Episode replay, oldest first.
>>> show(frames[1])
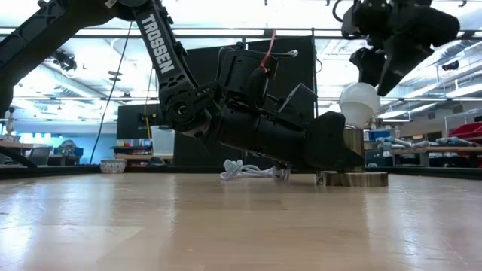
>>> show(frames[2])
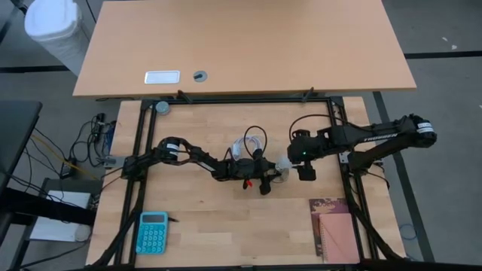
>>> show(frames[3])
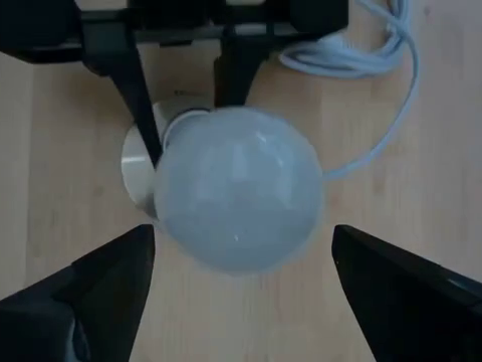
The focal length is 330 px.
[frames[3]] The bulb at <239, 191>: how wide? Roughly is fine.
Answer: 0.06 m
